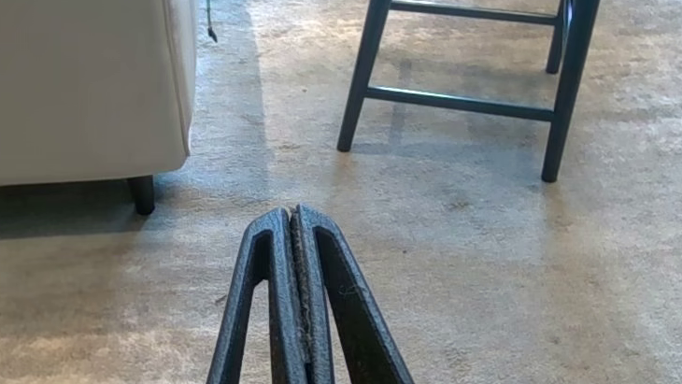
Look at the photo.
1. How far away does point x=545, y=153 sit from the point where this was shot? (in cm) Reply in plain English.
Looks like 112.6 centimeters.
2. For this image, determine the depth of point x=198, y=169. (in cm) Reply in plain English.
Point x=198, y=169 sits about 111.2 centimeters away.
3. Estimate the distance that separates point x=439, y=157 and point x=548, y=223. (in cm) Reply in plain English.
Somewhere around 22.8 centimeters.
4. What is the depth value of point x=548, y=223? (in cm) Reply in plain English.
Roughly 107.2 centimeters from the viewpoint.
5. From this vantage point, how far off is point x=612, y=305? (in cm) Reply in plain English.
The depth is 95.7 centimeters.
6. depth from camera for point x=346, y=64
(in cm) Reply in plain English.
Around 139.5 centimeters.
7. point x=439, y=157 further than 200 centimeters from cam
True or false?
False.
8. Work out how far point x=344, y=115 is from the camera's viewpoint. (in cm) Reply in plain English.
Approximately 114.3 centimeters.
